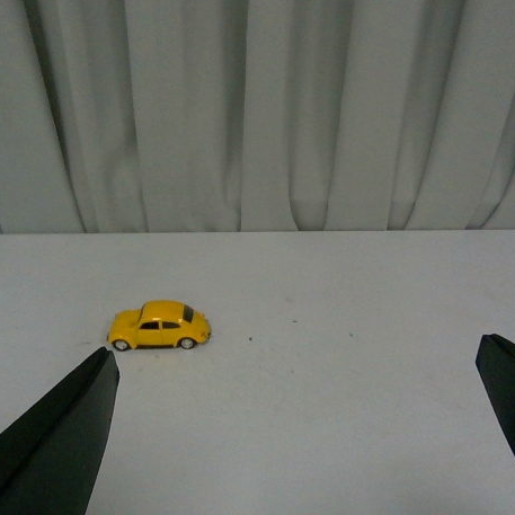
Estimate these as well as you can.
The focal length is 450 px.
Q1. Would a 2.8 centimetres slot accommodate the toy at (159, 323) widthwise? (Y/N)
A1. N

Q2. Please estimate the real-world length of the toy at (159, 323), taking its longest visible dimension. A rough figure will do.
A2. approx. 10 centimetres

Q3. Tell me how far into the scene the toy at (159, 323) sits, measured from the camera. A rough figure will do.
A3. approx. 43 centimetres

